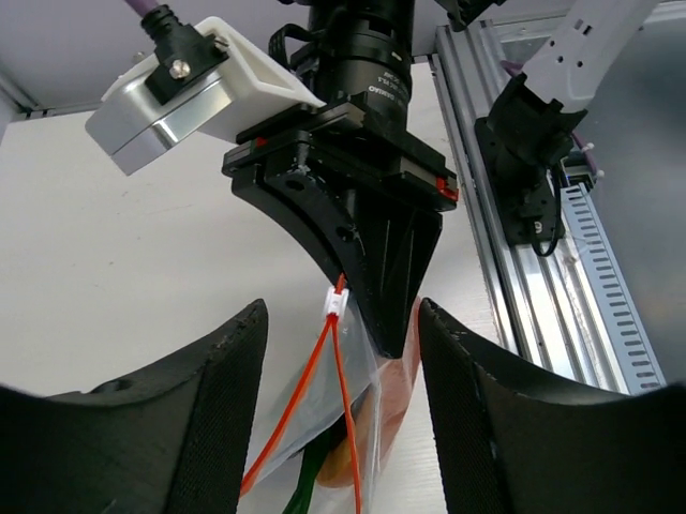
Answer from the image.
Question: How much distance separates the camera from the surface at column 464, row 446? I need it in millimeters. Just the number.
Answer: 92

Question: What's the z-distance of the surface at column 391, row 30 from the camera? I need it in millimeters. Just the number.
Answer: 195

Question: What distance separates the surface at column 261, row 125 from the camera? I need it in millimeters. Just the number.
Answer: 164

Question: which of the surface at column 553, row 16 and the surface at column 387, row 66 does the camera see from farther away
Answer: surface at column 553, row 16

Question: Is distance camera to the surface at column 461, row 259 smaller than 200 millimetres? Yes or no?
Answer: No

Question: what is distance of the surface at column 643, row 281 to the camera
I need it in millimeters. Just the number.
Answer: 471

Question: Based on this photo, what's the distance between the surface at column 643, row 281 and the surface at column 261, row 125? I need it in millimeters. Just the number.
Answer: 492

